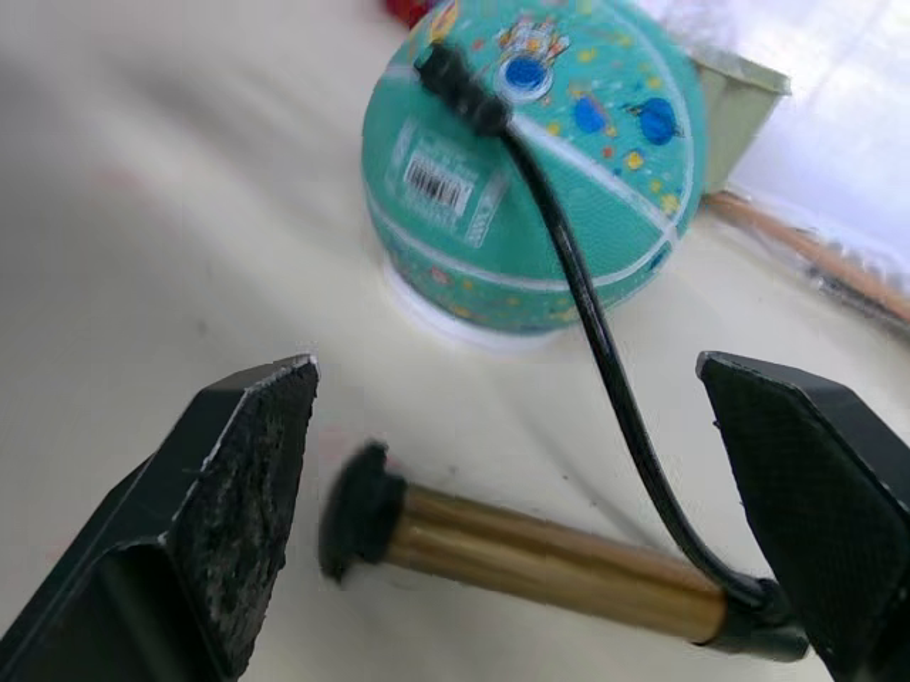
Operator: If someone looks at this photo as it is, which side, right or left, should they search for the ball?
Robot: right
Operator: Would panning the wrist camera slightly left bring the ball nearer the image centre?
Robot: no
